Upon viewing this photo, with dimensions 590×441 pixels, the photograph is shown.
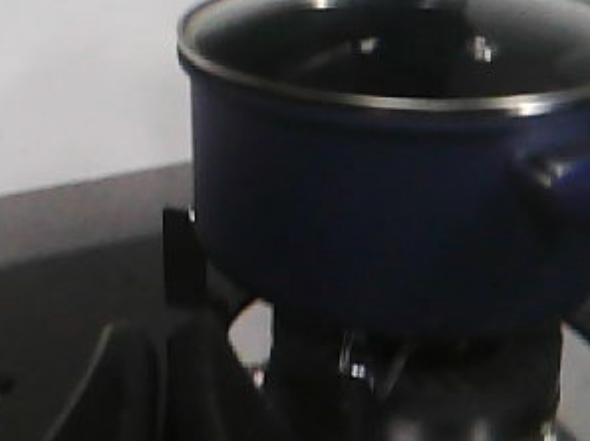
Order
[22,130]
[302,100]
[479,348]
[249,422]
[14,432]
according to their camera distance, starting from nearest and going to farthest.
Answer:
1. [249,422]
2. [302,100]
3. [479,348]
4. [14,432]
5. [22,130]

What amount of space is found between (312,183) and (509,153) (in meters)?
0.060

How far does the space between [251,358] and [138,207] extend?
7.17 inches

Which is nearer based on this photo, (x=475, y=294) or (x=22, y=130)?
(x=475, y=294)

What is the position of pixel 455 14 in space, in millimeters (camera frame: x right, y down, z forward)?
(57, -74, 356)

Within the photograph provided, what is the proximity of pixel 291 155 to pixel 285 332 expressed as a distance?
0.271ft

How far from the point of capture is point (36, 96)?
572 millimetres

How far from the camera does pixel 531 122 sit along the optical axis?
0.304 metres

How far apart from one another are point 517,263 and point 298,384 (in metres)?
0.094

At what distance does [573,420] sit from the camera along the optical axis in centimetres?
38.8

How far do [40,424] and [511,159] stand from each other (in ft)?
0.693

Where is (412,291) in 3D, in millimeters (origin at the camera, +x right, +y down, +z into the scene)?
(37, 22, 327)

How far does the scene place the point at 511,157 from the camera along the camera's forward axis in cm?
30.9

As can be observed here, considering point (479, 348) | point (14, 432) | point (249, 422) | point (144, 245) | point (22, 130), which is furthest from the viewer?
point (22, 130)

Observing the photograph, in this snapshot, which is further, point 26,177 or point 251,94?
point 26,177

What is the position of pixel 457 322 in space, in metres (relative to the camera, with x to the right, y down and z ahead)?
(0.052, 0.032, 0.333)

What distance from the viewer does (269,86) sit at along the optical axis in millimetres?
316

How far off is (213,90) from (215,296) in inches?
6.35

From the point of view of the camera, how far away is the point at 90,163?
0.609 metres

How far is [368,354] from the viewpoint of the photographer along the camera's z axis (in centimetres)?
34.9

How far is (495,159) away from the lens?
12.11 inches

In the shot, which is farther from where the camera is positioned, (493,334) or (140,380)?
(493,334)

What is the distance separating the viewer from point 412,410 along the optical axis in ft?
1.172
